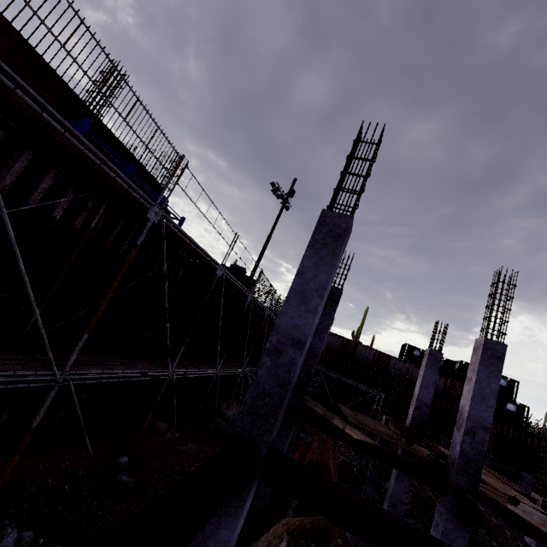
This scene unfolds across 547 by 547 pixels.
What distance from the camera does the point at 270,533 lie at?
6527 mm

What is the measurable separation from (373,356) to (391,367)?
217 centimetres

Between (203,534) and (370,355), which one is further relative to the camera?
(370,355)

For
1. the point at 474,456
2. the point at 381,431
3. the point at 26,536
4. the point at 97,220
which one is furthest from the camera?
the point at 381,431

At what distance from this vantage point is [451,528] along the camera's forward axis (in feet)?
23.3

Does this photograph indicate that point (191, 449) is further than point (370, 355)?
No

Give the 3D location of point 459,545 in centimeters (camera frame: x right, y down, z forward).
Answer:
(473, 692, 696)

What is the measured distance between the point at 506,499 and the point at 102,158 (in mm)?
13612

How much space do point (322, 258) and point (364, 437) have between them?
652cm

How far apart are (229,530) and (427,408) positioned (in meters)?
11.5

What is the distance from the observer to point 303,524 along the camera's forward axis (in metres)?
6.03

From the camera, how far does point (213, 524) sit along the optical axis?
3.90m

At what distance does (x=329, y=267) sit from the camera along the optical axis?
4773 millimetres

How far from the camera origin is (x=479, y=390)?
7.91 m

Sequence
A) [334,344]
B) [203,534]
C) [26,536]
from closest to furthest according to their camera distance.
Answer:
[203,534] < [26,536] < [334,344]

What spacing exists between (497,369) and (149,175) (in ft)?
53.0

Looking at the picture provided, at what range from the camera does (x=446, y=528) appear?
23.3 ft

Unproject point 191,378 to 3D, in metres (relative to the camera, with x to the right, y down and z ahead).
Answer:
(-4.28, 5.44, 14.20)

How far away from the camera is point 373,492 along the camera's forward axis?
15.6 m

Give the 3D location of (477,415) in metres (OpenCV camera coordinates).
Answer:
(5.76, 4.02, 7.73)

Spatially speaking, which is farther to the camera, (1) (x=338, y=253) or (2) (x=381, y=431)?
(2) (x=381, y=431)

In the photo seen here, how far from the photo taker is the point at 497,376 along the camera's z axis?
7938 mm

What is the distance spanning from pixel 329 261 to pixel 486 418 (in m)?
7.17
